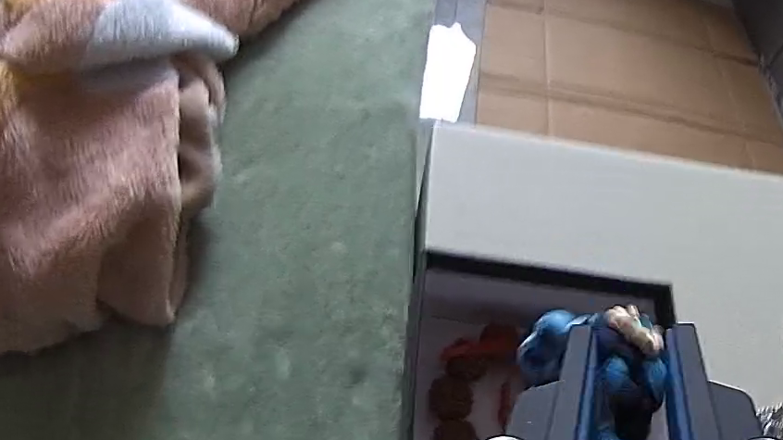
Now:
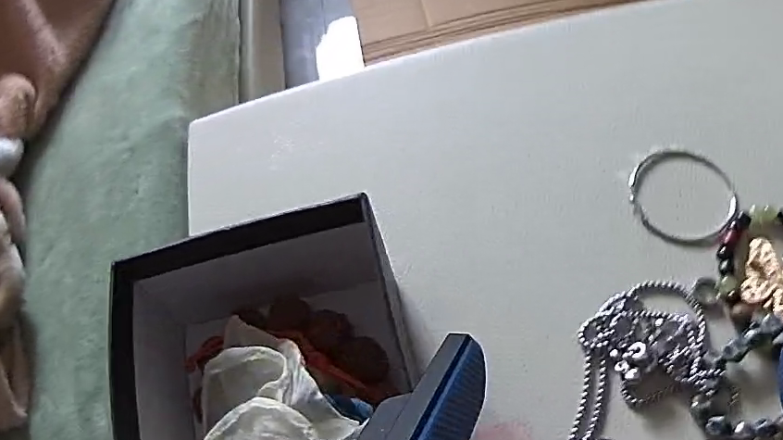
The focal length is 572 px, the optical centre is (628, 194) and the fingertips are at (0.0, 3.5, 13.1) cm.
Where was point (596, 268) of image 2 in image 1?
[756, 383]
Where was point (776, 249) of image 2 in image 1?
out of view
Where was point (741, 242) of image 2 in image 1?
out of view
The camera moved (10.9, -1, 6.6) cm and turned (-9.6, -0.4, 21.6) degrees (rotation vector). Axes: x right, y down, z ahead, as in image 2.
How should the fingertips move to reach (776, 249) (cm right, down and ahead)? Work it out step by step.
Match in image 1: out of view, so can't triangulate
Estimated depth ≈ 25.9 cm
Right of the camera = (x − centre x) × depth ÷ focal length = (776 − 628) × 25.9 ÷ 572 = 6.7 cm
Down from the camera = (y − centre y) × depth ÷ focal length = (249 − 194) × 25.9 ÷ 572 = 2.5 cm
From the fingertips = (right, down, depth) − fingertips = (6.7, 2.5, 25.9) − (0.0, 3.5, 13.1) = (6.7, -1.0, 12.8) cm
Between the fingers? no
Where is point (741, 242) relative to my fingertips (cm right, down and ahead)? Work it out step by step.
Match in image 1: out of view, so can't triangulate
Estimated depth ≈ 25.8 cm
Right of the camera = (x − centre x) × depth ÷ focal length = (741 − 628) × 25.8 ÷ 572 = 5.1 cm
Down from the camera = (y − centre y) × depth ÷ focal length = (242 − 194) × 25.8 ÷ 572 = 2.2 cm
From the fingertips = (right, down, depth) − fingertips = (5.1, 2.2, 25.8) − (0.0, 3.5, 13.1) = (5.1, -1.3, 12.7) cm
Between the fingers? no
